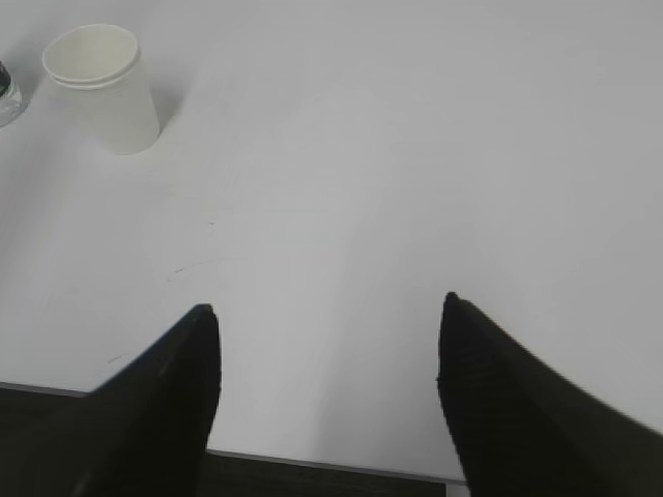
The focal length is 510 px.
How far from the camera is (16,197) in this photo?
1.401 feet

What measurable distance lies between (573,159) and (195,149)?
0.326 m

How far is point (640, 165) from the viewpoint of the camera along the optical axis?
1.403 ft

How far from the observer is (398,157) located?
0.441 meters

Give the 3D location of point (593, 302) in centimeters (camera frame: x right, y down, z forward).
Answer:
(18.1, 5.1, 35.8)

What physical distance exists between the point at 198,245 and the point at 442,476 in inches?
9.23

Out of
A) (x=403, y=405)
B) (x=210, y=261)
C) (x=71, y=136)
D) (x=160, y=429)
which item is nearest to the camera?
(x=160, y=429)

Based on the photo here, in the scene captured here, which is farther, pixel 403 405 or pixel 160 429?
pixel 403 405

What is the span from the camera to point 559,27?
1.764 ft

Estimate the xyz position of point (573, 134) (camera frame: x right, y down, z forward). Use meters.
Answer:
(0.210, -0.084, 0.450)

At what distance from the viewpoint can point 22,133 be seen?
1.543 feet

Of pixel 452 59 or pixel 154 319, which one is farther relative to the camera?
pixel 452 59

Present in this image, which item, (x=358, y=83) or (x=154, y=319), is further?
(x=358, y=83)

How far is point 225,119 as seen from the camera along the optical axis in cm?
47.3

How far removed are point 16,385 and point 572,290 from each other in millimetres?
384

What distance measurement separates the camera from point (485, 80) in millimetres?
494

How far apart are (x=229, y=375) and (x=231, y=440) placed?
1.60 inches

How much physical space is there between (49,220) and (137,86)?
0.423ft

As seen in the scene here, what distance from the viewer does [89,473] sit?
0.062 m

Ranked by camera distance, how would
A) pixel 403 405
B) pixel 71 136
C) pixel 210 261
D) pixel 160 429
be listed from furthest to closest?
pixel 71 136, pixel 210 261, pixel 403 405, pixel 160 429

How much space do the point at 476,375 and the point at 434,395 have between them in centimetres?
24.0

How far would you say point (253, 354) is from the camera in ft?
1.127

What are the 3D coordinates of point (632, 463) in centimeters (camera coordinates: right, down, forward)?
(3.7, 2.9, 6.3)
